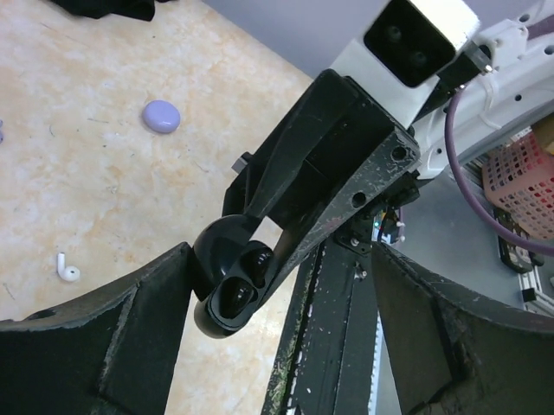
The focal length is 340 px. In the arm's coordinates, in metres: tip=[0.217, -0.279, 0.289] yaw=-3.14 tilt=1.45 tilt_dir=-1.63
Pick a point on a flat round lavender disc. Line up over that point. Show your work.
Flat round lavender disc: at (162, 117)
Going straight down, the gripper lands at: (274, 259)
Error right in the picture ~ -0.073 m
Error up in the picture ~ 0.288 m
Picture right, in the arm's axes = (cos(yaw), sin(yaw)) = (cos(-3.14), sin(-3.14)) = (-1.000, -0.002)
Picture up, in the arm's axes = (-sin(yaw), cos(yaw)) = (0.002, -1.000)
Move = error right * picture right + error up * picture up = -0.073 * (-1.000, -0.002) + 0.288 * (0.002, -1.000) = (0.074, -0.288) m
New position = tip + move = (0.217, -0.279) + (0.074, -0.288) = (0.291, -0.567) m
Distance to move = sqrt(0.074**2 + (-0.288)**2) = 0.297 m
Lined up before the move (within 0.02 m)? 0.297 >= 0.02, so no
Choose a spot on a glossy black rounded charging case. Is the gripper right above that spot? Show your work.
Glossy black rounded charging case: at (227, 298)
Going straight down, the gripper lands at: (274, 259)
Error right in the picture ~ -0.021 m
Error up in the picture ~ -0.021 m
Picture right, in the arm's axes = (cos(yaw), sin(yaw)) = (cos(-3.14), sin(-3.14)) = (-1.000, -0.002)
Picture up, in the arm's axes = (-sin(yaw), cos(yaw)) = (0.002, -1.000)
Move = error right * picture right + error up * picture up = -0.021 * (-1.000, -0.002) + (-0.021) * (0.002, -1.000) = (0.021, 0.021) m
New position = tip + move = (0.217, -0.279) + (0.021, 0.021) = (0.238, -0.258) m
Distance to move = sqrt(0.021**2 + 0.021**2) = 0.030 m
Lined up (within 0.02 m)? 0.030 >= 0.02, so no
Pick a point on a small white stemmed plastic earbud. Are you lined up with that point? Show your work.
Small white stemmed plastic earbud: at (68, 271)
Going straight down, the gripper lands at: (274, 259)
Error right in the picture ~ -0.119 m
Error up in the picture ~ 0.060 m, ignoring height (the point only appears below the landing spot because of the viewpoint)
Picture right, in the arm's axes = (cos(yaw), sin(yaw)) = (cos(-3.14), sin(-3.14)) = (-1.000, -0.002)
Picture up, in the arm's axes = (-sin(yaw), cos(yaw)) = (0.002, -1.000)
Move = error right * picture right + error up * picture up = -0.119 * (-1.000, -0.002) + 0.060 * (0.002, -1.000) = (0.119, -0.060) m
New position = tip + move = (0.217, -0.279) + (0.119, -0.060) = (0.336, -0.339) m
Distance to move = sqrt(0.119**2 + (-0.060)**2) = 0.133 m
Lined up (within 0.02 m)? 0.133 >= 0.02, so no
